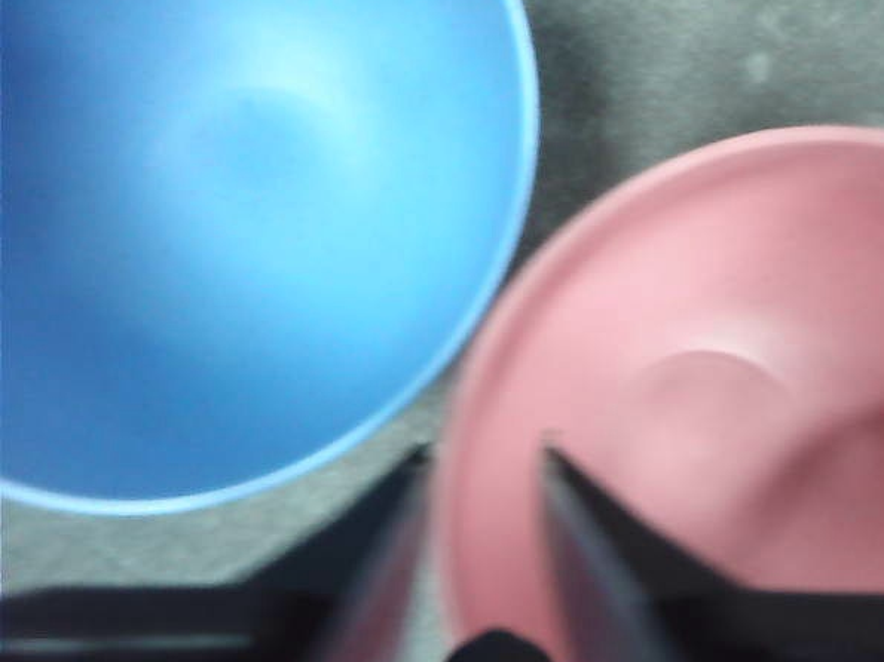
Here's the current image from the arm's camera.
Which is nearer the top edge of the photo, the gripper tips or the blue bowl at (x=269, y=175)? The blue bowl at (x=269, y=175) is closer to the top edge than the gripper tips.
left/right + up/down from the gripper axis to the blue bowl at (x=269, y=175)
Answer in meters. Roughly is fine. Move 0.06 meters left and 0.04 meters up.
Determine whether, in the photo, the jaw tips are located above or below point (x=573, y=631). The jaw tips appear above point (x=573, y=631) in the photo.
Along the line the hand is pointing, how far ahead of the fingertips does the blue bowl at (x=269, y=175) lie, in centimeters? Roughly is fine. Approx. 8 centimeters.
